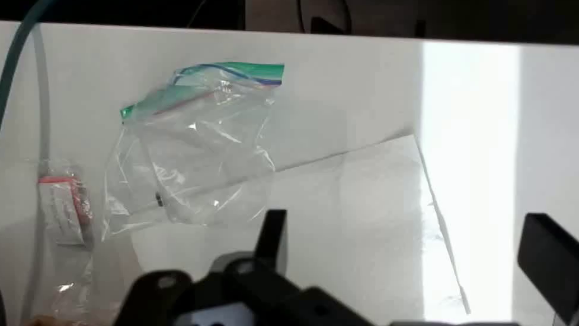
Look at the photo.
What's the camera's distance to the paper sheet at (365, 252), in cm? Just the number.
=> 36.4
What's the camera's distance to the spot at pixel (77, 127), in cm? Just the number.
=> 42.4
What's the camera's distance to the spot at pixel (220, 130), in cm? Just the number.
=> 37.8
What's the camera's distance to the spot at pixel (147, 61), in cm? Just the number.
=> 38.8
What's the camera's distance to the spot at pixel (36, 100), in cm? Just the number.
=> 43.2
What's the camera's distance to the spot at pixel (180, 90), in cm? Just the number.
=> 36.1
